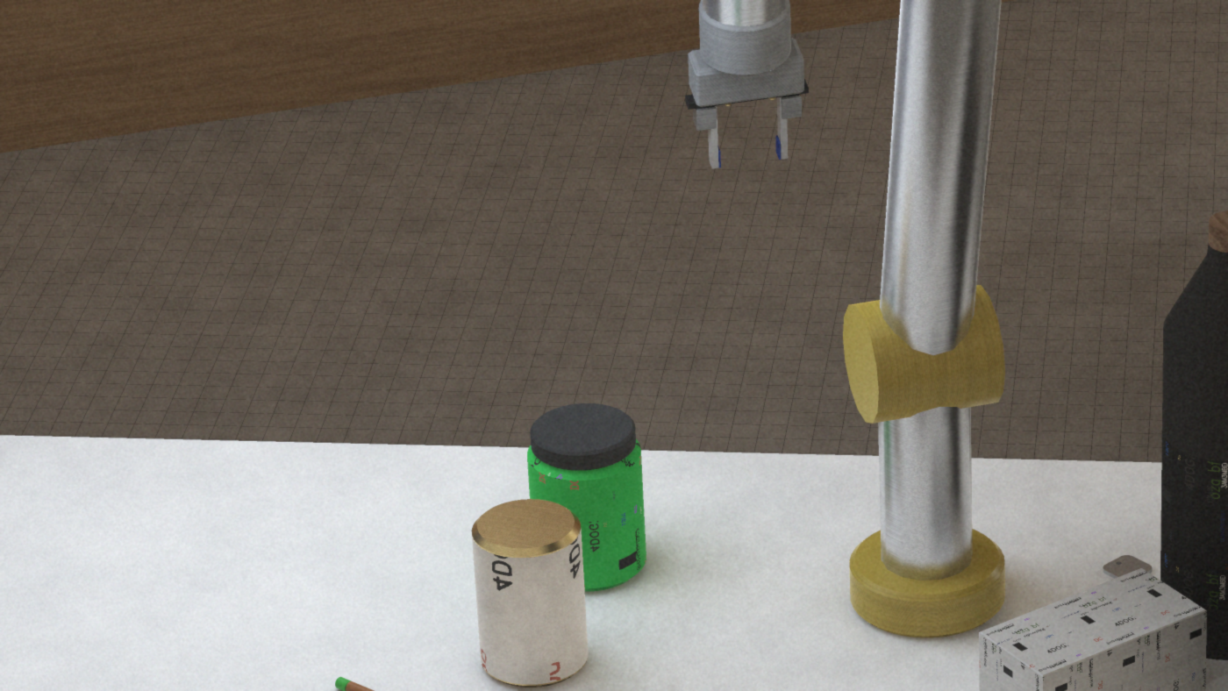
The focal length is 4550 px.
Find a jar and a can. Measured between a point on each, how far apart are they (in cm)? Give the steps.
Jar: pixel (594, 485), depth ≈ 315.8 cm
Can: pixel (530, 593), depth ≈ 305.7 cm
Gap across the image ≈ 8.1 cm
Depth gap = 315.8 - 305.7 = 10.1 cm
Distance = √(gap across the image² + depth gap²) = √(8.1² + 10.1²) = 12.9 cm
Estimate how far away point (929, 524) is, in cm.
310.8
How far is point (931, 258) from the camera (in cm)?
298.5
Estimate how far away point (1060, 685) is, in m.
2.962
